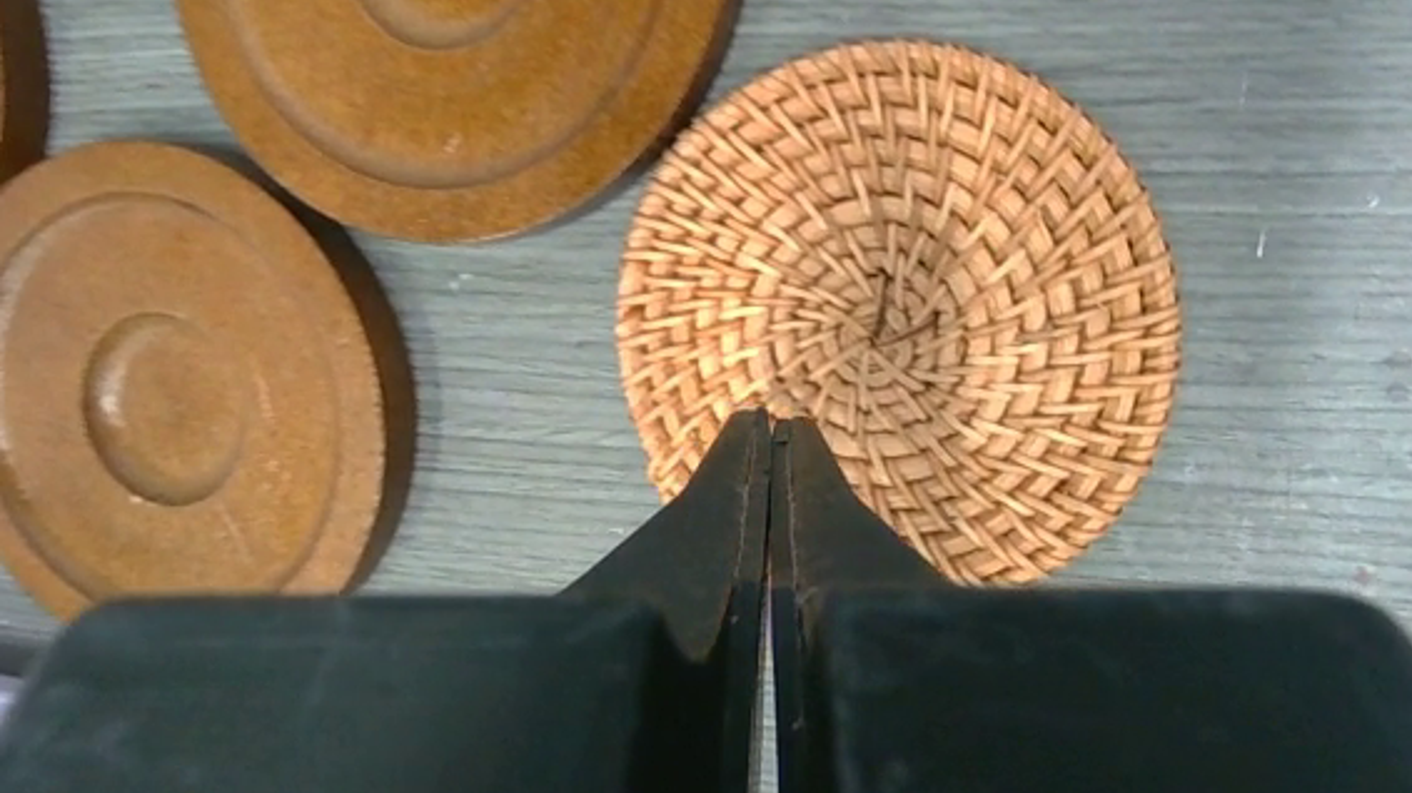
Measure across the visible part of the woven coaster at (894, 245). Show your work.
Actual span ≈ 9.5 cm
Edge pixels: (635, 223), (1176, 374)
Apparent span = √((1176 − 635)² + (374 − 223)²) = 562 px
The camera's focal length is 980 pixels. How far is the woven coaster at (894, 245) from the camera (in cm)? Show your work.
Depth = focal length × actual span ÷ apparent span = 980 × 9.5 ÷ 562 = 16.6 cm
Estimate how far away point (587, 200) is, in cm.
17.0
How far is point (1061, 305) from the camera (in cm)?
16.1
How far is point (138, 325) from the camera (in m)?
0.202
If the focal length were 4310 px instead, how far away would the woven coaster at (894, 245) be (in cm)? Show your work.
Depth = focal length × actual span ÷ apparent span = 4310 × 9.5 ÷ 562 = 72.9 cm
